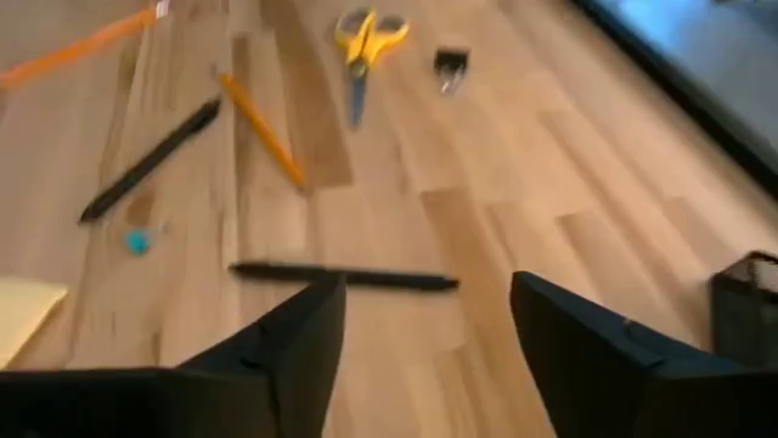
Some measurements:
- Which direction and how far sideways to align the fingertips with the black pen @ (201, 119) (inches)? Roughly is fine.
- Close to 7 in left.
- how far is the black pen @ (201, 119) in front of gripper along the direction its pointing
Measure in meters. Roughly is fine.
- About 0.24 m.
